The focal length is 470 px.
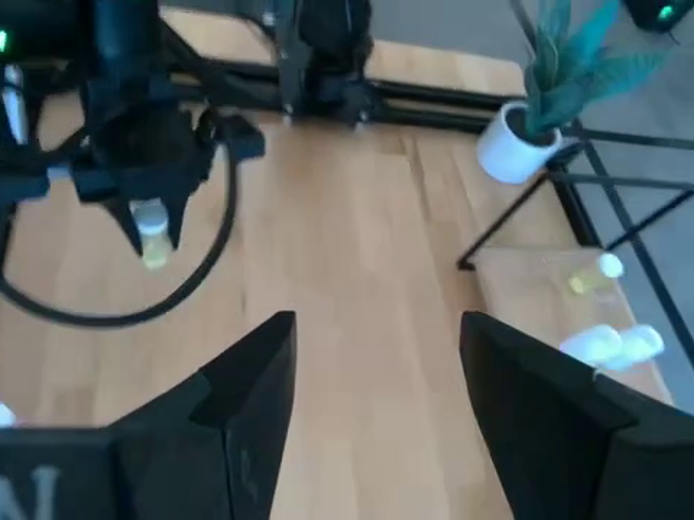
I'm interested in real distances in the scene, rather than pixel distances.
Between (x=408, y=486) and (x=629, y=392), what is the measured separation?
1.429 ft

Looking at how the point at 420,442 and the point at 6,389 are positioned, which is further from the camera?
the point at 420,442

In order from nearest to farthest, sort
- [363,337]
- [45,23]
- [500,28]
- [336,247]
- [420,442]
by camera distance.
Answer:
[45,23], [420,442], [363,337], [336,247], [500,28]

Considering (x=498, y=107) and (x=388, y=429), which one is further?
(x=498, y=107)

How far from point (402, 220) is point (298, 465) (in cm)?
32.8

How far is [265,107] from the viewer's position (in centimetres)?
63.7

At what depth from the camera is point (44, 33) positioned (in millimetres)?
221

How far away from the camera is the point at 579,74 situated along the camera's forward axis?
1.861 ft

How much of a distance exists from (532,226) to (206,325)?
0.476 metres

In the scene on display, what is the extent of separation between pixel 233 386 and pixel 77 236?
0.496 metres

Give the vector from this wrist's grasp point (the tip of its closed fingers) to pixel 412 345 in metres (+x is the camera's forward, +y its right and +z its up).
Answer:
(0.423, 0.068, -0.080)

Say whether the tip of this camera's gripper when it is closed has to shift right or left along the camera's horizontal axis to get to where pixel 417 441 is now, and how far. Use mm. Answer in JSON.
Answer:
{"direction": "right", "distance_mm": 65}

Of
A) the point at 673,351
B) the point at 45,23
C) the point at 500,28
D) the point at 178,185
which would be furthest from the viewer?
the point at 500,28

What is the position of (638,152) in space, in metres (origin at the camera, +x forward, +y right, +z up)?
(2.514, 1.544, 0.572)

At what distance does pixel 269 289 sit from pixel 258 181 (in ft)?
0.495

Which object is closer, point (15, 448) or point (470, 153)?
point (15, 448)

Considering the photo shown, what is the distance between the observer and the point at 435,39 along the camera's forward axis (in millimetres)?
2379

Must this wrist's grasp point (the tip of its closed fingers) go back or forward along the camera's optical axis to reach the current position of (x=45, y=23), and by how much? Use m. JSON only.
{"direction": "forward", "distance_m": 0.109}

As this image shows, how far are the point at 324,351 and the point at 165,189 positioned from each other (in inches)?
10.83

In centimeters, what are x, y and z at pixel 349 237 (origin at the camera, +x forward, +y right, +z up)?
(58.2, 0.2, 2.8)

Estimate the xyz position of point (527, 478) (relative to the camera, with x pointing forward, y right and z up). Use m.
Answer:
(0.078, 0.030, -0.036)

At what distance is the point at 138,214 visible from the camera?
0.337 meters

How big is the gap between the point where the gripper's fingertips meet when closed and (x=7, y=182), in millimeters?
270

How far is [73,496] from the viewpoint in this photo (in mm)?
34

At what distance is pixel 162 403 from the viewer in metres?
0.064

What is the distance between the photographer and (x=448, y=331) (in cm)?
55.5

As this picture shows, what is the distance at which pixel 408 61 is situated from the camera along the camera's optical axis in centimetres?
79.2
